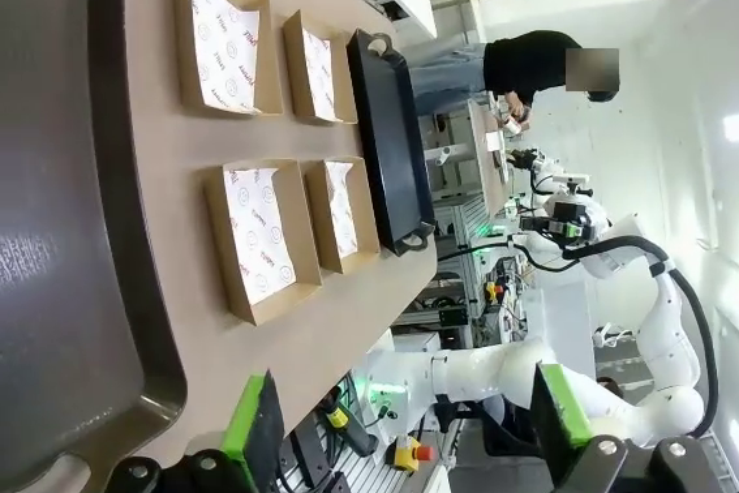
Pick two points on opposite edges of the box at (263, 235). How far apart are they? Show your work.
Actual size ≈ 15.1 cm
Edge pixels: (249, 162), (280, 314)
Size in pixels = √((280 - 249)² + (314 - 162)²) = 155 px
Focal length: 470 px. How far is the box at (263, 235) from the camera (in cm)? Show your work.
Distance = focal length · actual size / size in pixels = 470 · 15.1 / 155 = 45.8 cm
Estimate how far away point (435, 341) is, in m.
2.466
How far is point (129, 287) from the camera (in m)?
0.285
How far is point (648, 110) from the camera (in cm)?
404.4
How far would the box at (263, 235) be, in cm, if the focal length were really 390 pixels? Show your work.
Distance = focal length · actual size / size in pixels = 390 · 15.1 / 155 = 38.0 cm
